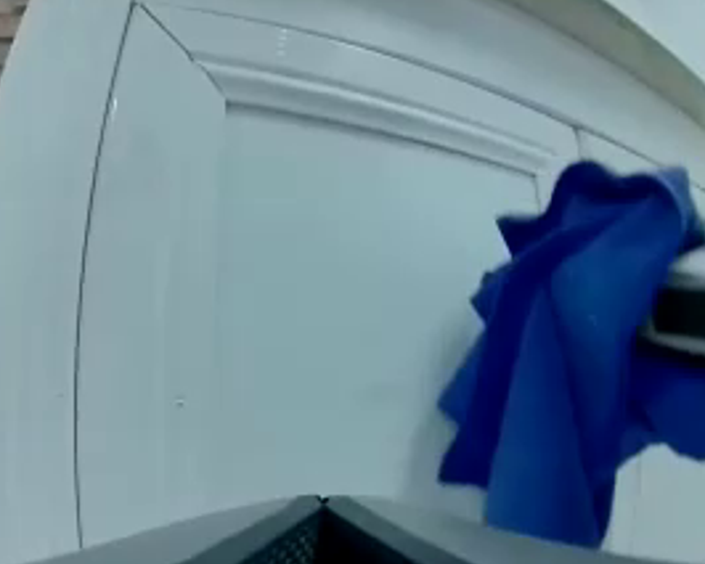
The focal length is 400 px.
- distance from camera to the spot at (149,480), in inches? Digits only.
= 4.9
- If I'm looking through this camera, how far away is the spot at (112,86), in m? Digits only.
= 0.139
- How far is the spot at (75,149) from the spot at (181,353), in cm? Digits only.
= 9.1
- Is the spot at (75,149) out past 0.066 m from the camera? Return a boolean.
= True
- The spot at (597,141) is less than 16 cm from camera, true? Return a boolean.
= False
